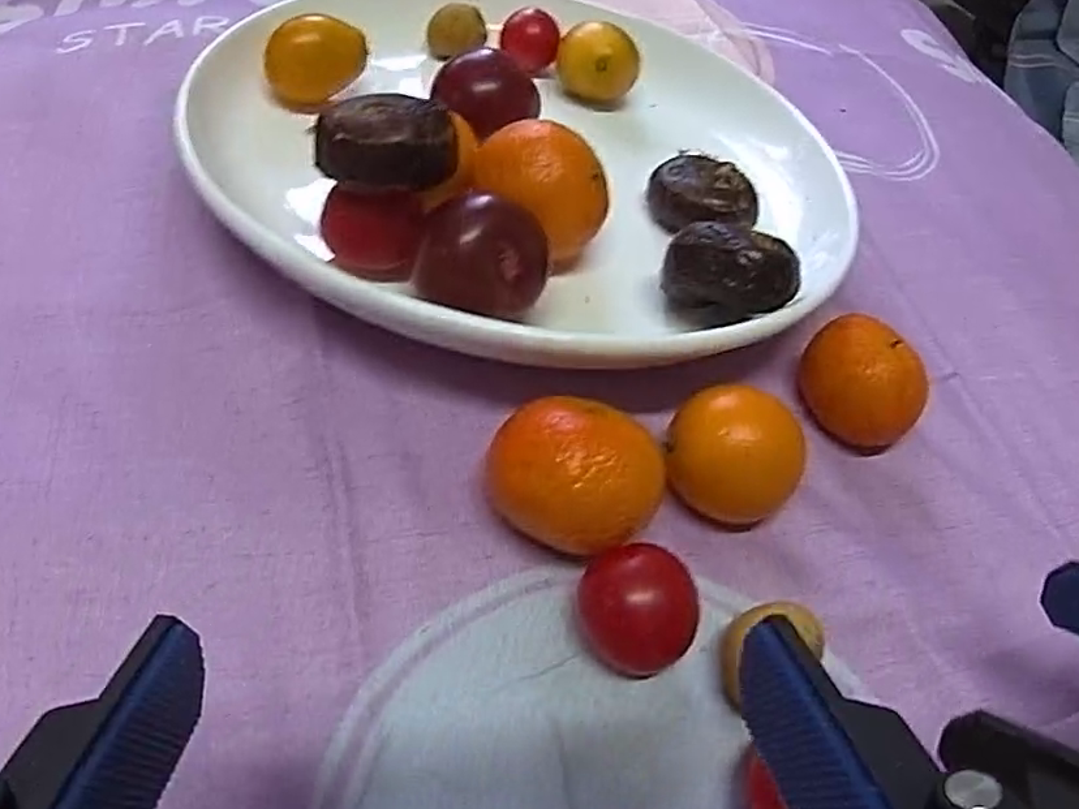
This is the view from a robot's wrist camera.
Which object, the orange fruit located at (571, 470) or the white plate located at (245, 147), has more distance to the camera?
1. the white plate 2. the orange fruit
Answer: 1
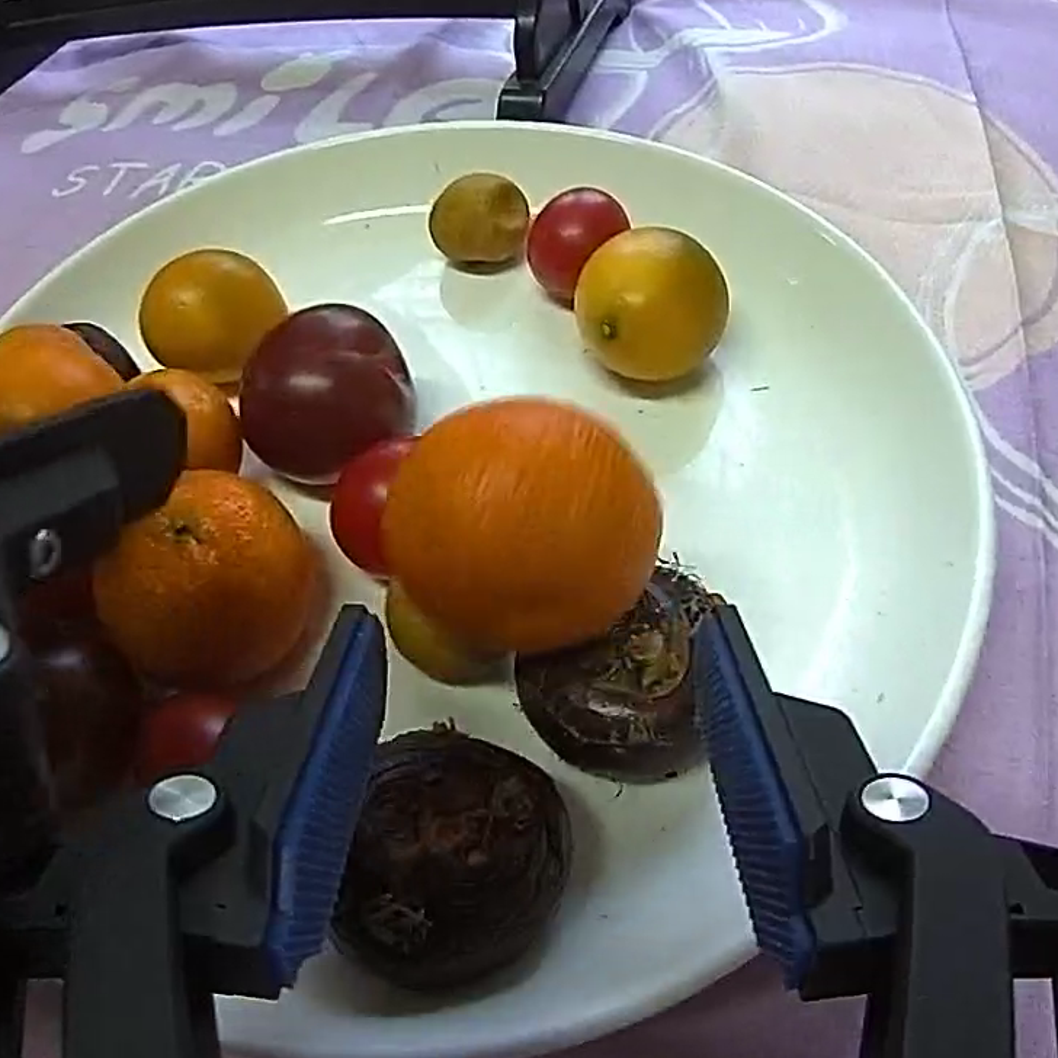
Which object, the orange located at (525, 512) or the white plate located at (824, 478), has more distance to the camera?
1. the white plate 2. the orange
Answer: 1
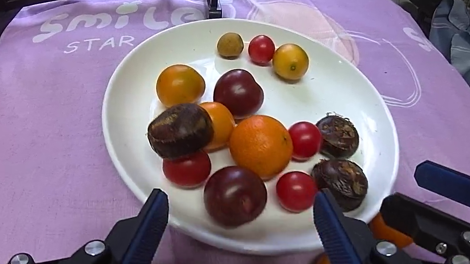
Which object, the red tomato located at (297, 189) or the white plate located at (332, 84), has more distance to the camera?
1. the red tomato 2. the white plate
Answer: 2
